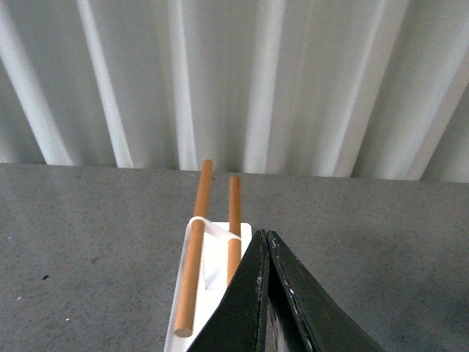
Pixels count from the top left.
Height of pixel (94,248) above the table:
0.0 inches.
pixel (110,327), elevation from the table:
0.0 inches.
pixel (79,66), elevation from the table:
8.2 inches.
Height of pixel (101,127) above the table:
3.2 inches.
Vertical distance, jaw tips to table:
10.6 inches.
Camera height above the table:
13.5 inches.
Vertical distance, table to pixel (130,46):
9.9 inches.
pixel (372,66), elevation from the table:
9.4 inches.
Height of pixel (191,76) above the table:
8.3 inches.
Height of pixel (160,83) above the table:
7.1 inches.
